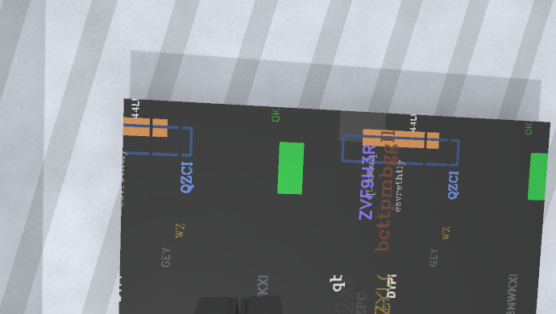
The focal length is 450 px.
[request] How far into the scene is the book seen at (334, 229), counting from the camera, in inches?
[reply] 7 in
[request] The point at (213, 10) and the book seen at (334, 229): distance, in inches?
[reply] 4 in
[request] Depth estimate for the point at (101, 132), please. Give it in inches.
[reply] 7 in
[request] camera-to-point at (483, 111) minus camera-to-point at (65, 190), in inches?
[reply] 1 in
[request] Check whether the distance from the camera to the point at (205, 128) exceeds 3.8 in.
[reply] Yep
[request] Where along the depth axis is the point at (213, 10), counting from the camera, in inches?
[reply] 7 in
[request] I'm wondering how far the point at (220, 196) is from the point at (278, 187). Give it in inches.
[reply] 1 in
